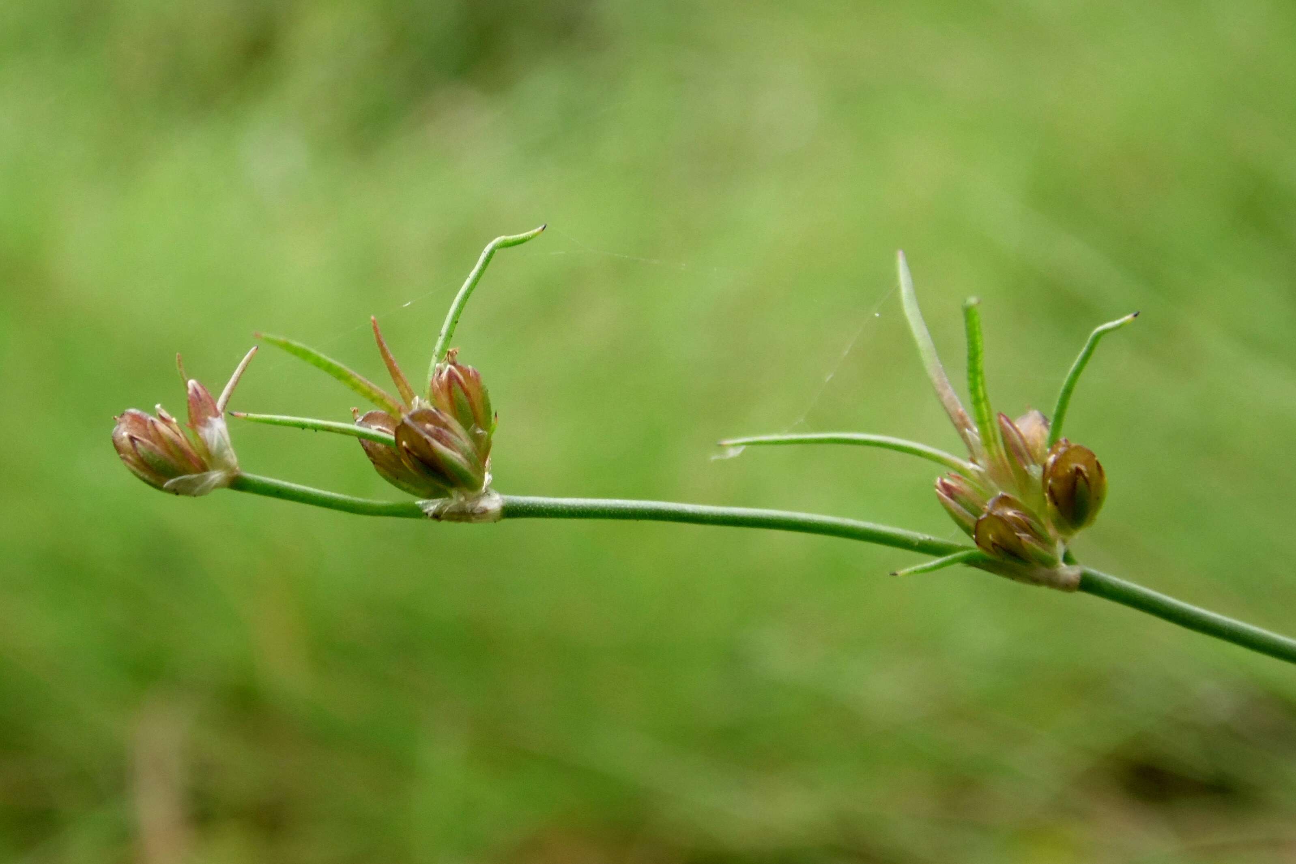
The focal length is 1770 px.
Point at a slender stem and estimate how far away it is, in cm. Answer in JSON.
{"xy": [618, 510], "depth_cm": 6.0}
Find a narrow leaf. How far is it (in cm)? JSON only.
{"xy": [932, 357], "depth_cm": 6.7}
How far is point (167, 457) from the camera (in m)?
0.07
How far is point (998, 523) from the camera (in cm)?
6.6
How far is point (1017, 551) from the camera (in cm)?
6.5
